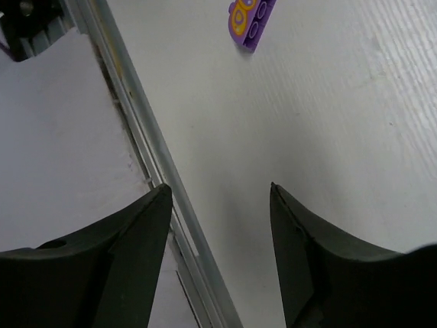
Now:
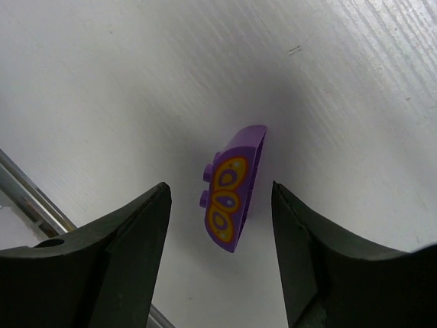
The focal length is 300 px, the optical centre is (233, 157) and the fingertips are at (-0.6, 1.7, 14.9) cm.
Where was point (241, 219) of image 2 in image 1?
[253, 15]
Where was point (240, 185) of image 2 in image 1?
out of view
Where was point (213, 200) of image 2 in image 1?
[239, 0]
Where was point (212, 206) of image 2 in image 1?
[237, 5]
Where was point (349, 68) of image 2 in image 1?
out of view
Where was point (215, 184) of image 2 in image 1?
out of view
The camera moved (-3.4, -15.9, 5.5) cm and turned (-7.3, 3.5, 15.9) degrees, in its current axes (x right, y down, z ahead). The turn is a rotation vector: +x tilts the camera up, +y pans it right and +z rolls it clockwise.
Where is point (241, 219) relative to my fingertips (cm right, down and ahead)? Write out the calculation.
Same point in image 1: (253, 15)
Lens distortion: small
With the camera's turn undone = (253, 15) rotated by (7.3, -3.5, -15.9) degrees = (187, -32)
Parallax in y = -32 - 219 = -251 px
Pixels from centre = -32 - 157 = -189 px
Depth = (focal length × move down - pixels from centre × move ahead) / parallax = (300 × (-15.9) - (-189) × 5.5) / (-251) = (-4770 - (-1039.5)) / (-251) = -3730.5 / (-251) = 14.9 cm
Right of the camera = (x - centre x) × depth / focal length = (241 - 233) × 14.9 / 300 = 0.4 cm
Down from the camera = (y - centre y) × depth / focal length = (219 - 157) × 14.9 / 300 = 3.1 cm
Offset = (right, down, depth) - fingertips = (0.4, 3.1, 14.9) - (-0.6, 1.7, 14.9) = (1.0, 1.4, 0.0) cm
Between the fingers? yes
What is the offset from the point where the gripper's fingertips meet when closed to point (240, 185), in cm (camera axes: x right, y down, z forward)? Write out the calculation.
Same point in image 1: out of view, so can't triangulate
Depth by eye ≈ 14.0 cm
Right of the camera = (x - centre x) × depth / focal length = (240 - 233) × 14.0 / 300 = 0.3 cm
Down from the camera = (y - centre y) × depth / focal length = (185 - 157) × 14.0 / 300 = 1.3 cm
Offset = (right, down, depth) - fingertips = (0.3, 1.3, 14.0) - (-0.6, 1.7, 14.9) = (0.9, -0.4, -0.9) cm
Between the fingers? yes
